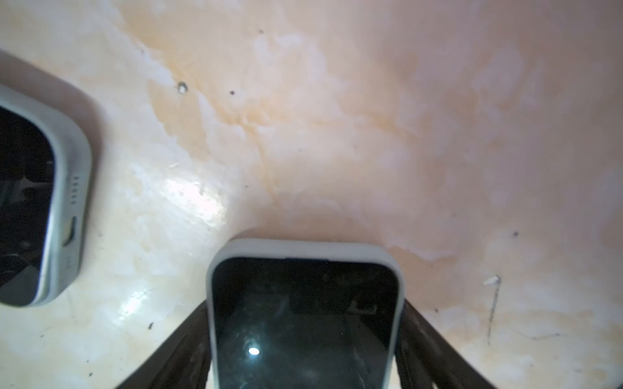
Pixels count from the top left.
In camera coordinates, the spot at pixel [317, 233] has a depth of 3.5 in.
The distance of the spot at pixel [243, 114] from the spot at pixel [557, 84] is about 4.3 in.
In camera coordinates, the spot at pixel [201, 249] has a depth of 3.5 in.
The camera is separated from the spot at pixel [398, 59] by 2.9 in.
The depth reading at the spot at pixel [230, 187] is 3.3 in.
